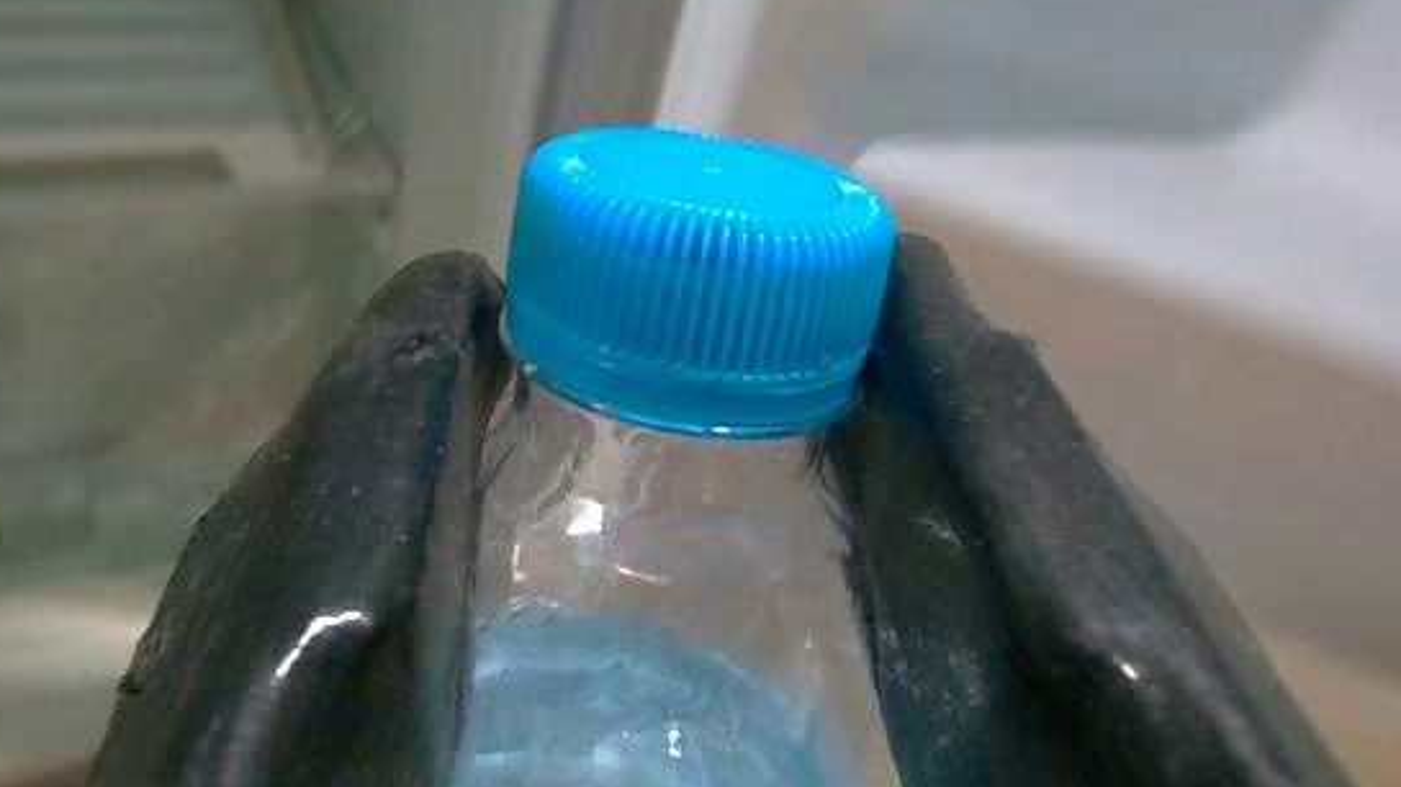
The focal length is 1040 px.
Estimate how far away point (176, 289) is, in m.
0.420
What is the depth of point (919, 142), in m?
0.190
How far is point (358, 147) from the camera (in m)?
0.413
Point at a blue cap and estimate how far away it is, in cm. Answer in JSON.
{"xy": [700, 276], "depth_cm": 7.3}
